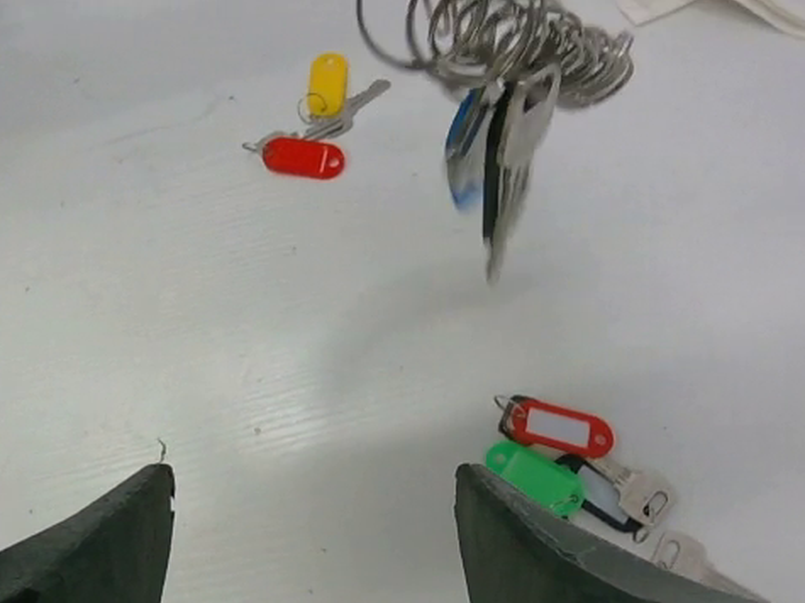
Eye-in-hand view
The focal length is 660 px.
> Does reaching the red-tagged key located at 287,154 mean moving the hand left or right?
Compared with the jaws, the red-tagged key located at 287,154 is off to the left.
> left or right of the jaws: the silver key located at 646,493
To bring the tool in line with the silver key located at 646,493, nudge it right.
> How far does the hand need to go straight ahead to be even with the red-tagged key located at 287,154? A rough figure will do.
Along where the gripper points, the separation between its tips and the red-tagged key located at 287,154 is 273 millimetres.
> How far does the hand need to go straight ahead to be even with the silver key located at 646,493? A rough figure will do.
For the fingertips to be even with the silver key located at 646,493, the arm must advance 78 millimetres.
